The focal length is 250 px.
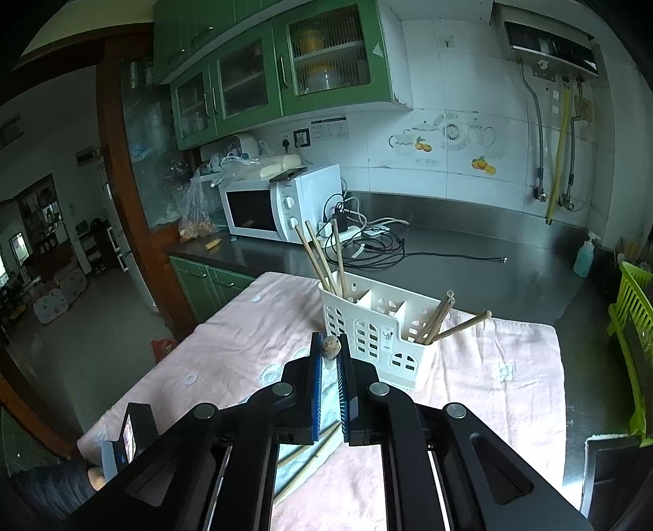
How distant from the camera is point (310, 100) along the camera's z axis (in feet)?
2.062

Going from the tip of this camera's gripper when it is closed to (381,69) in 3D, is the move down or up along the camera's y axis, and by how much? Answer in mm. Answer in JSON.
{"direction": "up", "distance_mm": 589}

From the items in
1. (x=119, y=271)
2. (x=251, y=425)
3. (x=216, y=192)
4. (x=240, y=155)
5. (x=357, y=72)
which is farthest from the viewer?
(x=119, y=271)

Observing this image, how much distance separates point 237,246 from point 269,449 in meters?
1.014

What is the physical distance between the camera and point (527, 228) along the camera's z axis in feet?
2.406

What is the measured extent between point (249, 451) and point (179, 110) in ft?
4.667

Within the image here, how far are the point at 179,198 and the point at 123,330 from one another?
1.519 m

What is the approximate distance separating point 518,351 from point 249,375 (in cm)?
51.9

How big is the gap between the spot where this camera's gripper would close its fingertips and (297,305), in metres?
0.463

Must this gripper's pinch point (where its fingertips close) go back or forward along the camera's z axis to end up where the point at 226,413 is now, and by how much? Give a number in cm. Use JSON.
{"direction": "back", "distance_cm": 6.3}

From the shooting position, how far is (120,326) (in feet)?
5.758

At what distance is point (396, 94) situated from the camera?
0.545 m

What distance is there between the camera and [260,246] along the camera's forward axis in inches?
37.45

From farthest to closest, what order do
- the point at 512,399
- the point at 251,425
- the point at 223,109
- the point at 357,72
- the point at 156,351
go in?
the point at 156,351, the point at 223,109, the point at 357,72, the point at 512,399, the point at 251,425

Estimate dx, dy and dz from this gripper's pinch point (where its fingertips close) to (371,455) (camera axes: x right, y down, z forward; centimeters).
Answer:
(6.2, 20.7, 15.0)

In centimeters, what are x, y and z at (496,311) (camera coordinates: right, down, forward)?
(40.8, 7.9, 49.6)

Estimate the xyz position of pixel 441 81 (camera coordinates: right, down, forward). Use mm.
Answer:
(424, -718, 632)

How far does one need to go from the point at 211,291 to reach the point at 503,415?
1.129 meters

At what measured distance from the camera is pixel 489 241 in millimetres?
802

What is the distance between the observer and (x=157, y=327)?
169.1cm

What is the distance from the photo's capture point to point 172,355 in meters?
0.473

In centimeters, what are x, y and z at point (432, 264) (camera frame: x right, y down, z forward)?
(32.1, -3.9, 70.4)

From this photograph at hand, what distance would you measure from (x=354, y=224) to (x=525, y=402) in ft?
2.675

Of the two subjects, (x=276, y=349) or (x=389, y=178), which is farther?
(x=389, y=178)

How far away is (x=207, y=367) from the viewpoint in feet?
1.448

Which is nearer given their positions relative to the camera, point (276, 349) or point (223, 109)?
point (276, 349)

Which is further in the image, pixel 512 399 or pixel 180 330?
pixel 180 330
